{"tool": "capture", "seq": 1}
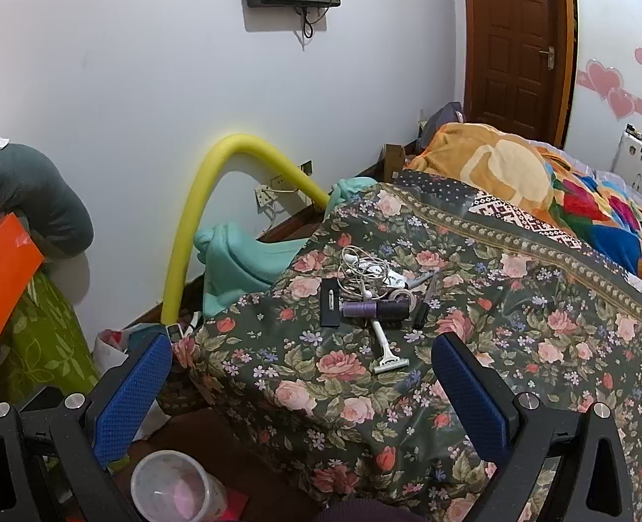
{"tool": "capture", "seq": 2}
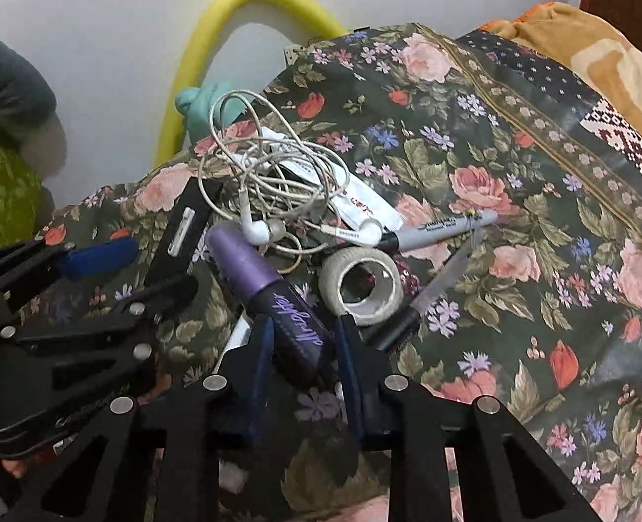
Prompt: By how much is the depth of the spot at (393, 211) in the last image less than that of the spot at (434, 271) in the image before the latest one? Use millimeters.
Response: 302 mm

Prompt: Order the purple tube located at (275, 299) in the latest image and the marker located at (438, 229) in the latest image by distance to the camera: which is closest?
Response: the purple tube

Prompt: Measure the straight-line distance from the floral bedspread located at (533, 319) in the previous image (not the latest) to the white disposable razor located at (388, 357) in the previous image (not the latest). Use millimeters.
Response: about 264 mm

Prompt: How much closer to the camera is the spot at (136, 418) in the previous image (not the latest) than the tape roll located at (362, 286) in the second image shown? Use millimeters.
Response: 91 mm

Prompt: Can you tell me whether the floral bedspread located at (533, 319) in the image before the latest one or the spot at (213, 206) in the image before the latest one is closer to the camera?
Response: the floral bedspread located at (533, 319) in the image before the latest one

